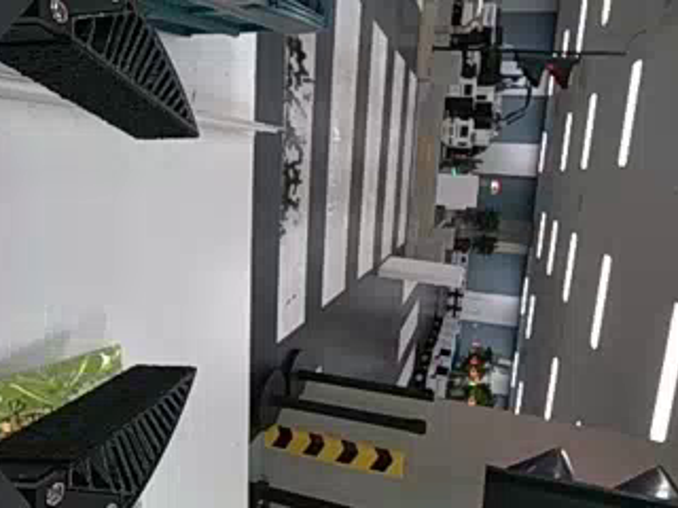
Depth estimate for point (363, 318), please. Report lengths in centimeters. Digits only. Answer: 464
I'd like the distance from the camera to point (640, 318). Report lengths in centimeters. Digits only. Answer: 441
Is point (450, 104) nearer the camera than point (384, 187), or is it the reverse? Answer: point (384, 187)
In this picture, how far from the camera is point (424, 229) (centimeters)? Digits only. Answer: 754
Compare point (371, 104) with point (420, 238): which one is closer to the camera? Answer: point (371, 104)
